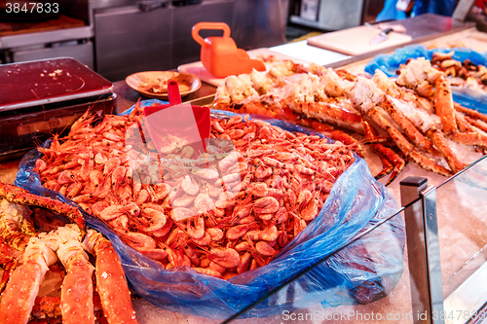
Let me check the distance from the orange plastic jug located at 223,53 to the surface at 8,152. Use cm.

66.7 cm.

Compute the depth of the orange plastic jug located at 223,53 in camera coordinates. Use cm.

149.1 cm.

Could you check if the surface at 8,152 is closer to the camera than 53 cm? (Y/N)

N.

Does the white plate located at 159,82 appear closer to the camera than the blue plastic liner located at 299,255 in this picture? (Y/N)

N.

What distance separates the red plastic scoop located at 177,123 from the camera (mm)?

1099 mm.

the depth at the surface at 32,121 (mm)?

1095 mm.

